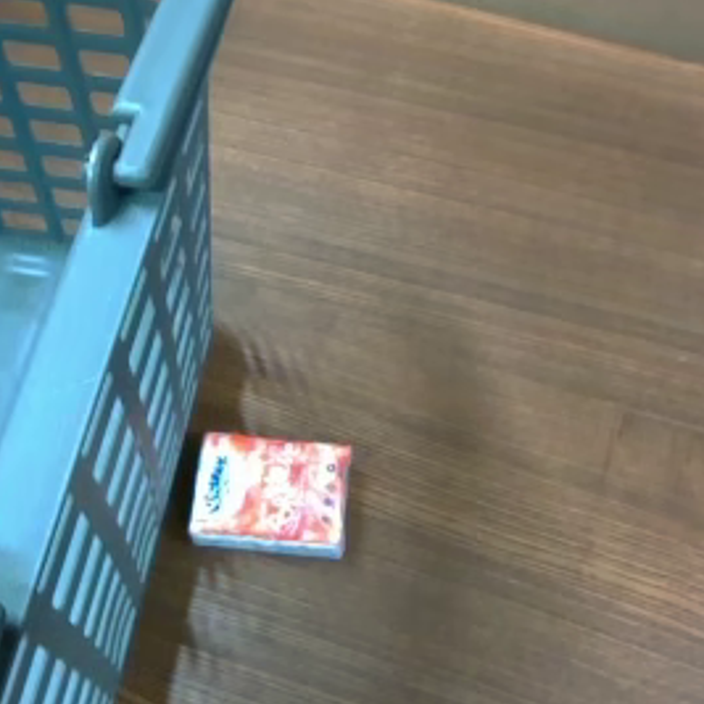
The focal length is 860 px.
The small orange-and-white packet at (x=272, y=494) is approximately 7 cm in width.
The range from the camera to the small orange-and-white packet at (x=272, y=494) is 41 cm.
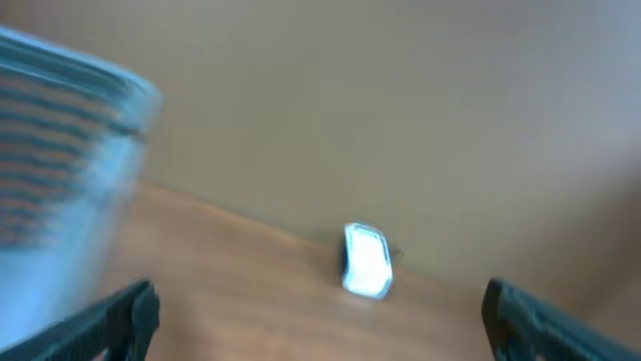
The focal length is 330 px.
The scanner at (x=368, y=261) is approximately 10 cm in width.
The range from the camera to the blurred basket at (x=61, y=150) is 36 cm.
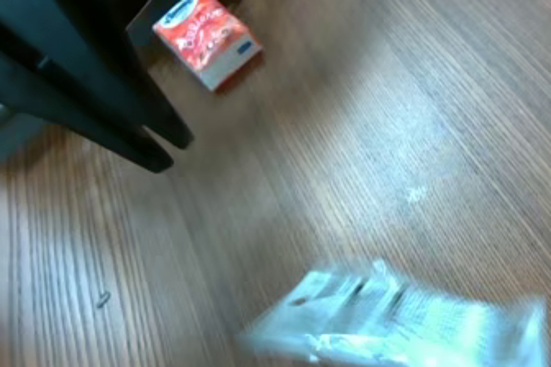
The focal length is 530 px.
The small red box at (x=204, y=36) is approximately 5 cm in width.
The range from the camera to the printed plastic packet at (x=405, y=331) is 29 cm.
